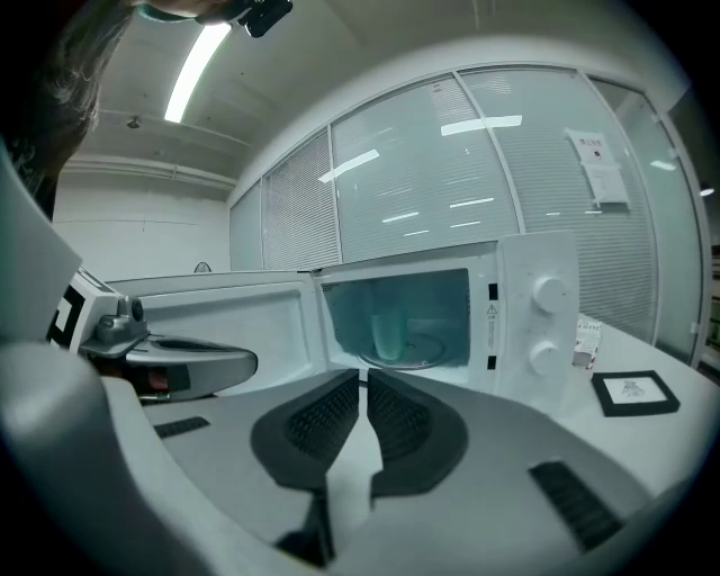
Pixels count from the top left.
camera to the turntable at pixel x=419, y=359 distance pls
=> About 0.31 metres.
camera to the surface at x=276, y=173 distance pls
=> About 1.53 metres.
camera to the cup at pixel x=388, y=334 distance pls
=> About 0.32 metres.
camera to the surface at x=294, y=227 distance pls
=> About 1.42 metres.
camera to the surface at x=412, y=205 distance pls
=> About 0.89 metres.
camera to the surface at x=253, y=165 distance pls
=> About 1.78 metres.
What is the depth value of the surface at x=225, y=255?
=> About 2.24 metres.
